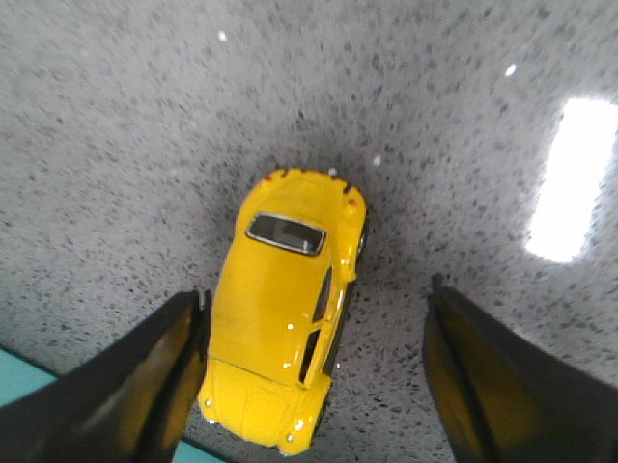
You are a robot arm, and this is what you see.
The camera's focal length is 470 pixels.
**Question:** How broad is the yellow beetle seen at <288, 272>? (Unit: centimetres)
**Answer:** ~4.6 cm

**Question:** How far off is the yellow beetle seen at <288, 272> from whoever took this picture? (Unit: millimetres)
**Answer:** ~153 mm

